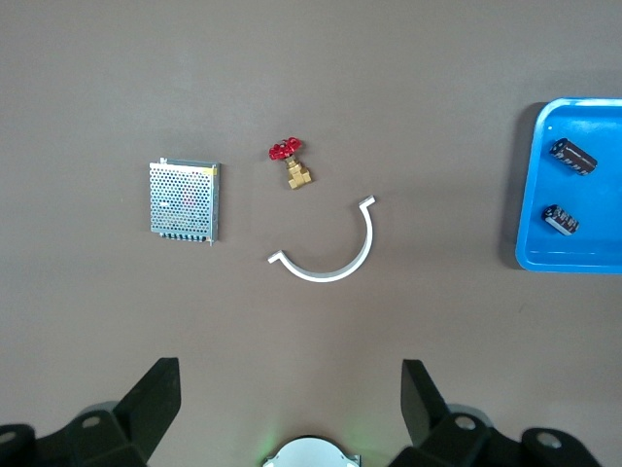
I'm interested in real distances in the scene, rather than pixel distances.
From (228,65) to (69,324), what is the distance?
0.544 metres

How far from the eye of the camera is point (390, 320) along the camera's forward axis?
66.5 cm

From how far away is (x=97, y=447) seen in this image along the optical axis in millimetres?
95

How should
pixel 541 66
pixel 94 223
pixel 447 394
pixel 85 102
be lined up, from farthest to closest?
pixel 447 394, pixel 94 223, pixel 85 102, pixel 541 66

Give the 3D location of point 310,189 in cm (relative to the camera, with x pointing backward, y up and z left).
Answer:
(-61.4, 7.9, 0.6)

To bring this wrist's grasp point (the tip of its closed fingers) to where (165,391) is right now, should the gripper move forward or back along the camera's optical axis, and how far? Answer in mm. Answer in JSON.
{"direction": "back", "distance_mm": 27}

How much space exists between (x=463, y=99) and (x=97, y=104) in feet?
1.876

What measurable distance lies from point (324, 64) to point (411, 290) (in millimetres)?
393

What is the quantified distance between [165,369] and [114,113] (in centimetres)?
58.3

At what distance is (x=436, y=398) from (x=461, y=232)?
1.794ft

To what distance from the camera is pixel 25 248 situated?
65.6 centimetres

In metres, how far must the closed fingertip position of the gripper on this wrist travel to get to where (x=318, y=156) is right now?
0.477

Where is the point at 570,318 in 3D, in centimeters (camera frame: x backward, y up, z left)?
(-65.3, -14.1, -44.8)

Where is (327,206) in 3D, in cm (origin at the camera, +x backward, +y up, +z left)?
(-62.0, 5.1, -2.1)

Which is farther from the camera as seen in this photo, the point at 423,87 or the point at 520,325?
the point at 520,325

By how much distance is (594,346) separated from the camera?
0.664m

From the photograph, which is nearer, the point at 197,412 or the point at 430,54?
the point at 430,54

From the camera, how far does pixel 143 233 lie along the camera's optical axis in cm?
64.2

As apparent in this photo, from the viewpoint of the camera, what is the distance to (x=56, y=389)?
72.4 cm

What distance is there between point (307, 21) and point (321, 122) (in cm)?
14.4

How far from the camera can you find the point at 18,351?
2.317 feet

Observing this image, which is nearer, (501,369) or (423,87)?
(423,87)

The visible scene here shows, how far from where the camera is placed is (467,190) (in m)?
0.605

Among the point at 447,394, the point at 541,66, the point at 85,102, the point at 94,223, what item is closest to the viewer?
the point at 541,66

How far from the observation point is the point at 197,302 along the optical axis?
26.40 inches

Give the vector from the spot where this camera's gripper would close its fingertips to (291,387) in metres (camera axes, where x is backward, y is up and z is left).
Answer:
(-0.542, -0.219, 0.033)

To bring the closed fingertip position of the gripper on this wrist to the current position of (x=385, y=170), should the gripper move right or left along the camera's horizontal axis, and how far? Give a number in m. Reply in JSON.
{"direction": "right", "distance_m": 0.124}
